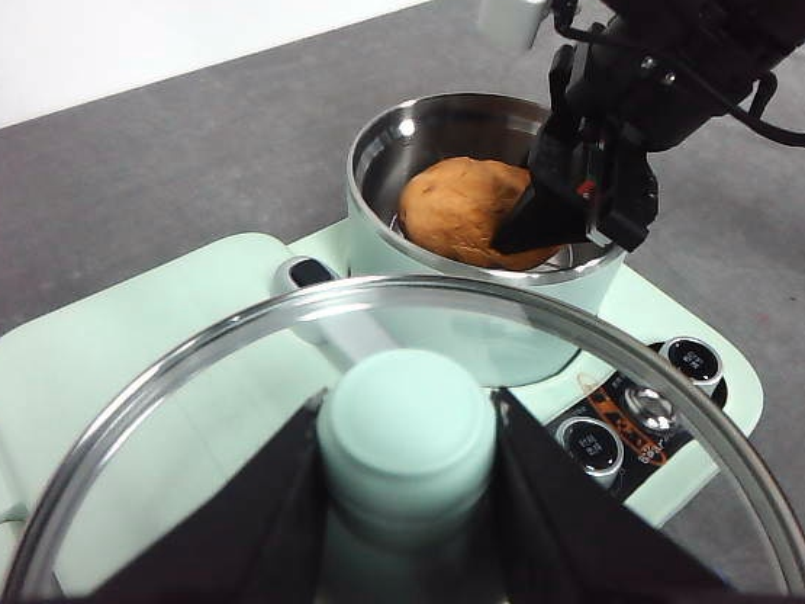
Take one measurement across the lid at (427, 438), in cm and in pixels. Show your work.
Real span ≈ 15.1 cm
Endpoints: (80, 438), (744, 438)
Span in pixels = 744 − 80 = 664 px
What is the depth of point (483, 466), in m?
0.104
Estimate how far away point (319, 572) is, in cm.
10.8
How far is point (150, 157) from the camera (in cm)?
56.3
